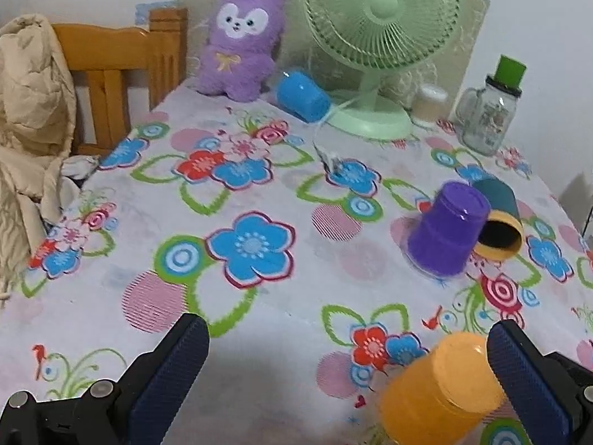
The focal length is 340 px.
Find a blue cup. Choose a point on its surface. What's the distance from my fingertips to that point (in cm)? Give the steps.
Where the fingertips would meet: at (344, 308), depth: about 13.1 cm
Blue cup: at (299, 95), depth: about 51.0 cm
Forward = object depth - fingertip depth = 51.0 - 13.1 = 37.9 cm
Right of the fingertips: about -7.1 cm
Down from the fingertips: about -22.9 cm
Straight-line distance = sqrt(forward^2 + right^2 + down^2) = sqrt(37.9^2 + (-7.1)^2 + (-22.9)^2) = 44.8 cm
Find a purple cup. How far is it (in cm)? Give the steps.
Pixel: (442, 241)
Opposite edges: (427, 272), (470, 186)
Size in pixels = sqrt((470 - 427)^2 + (272 - 186)^2) = 96 px
Real size: about 9.4 cm
Distance from the camera = focal length * real size / size in pixels = 340 * 9.4 / 96 = 33.3 cm
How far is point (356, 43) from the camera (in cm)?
41.8
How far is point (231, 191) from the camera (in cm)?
36.4
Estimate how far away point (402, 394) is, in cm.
18.8
